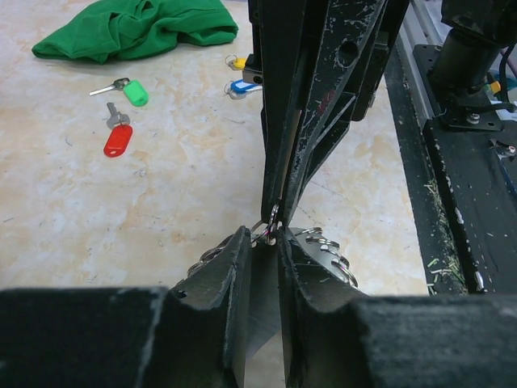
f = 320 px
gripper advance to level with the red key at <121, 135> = 19 centimeters
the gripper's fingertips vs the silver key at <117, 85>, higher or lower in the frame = lower
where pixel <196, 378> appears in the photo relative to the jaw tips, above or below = below
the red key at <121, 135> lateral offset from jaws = 16 centimeters left
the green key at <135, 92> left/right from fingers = 16 centimeters left
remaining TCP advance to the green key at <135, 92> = 26 centimeters
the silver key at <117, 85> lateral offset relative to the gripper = 19 centimeters left
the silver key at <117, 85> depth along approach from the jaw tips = 29 centimeters
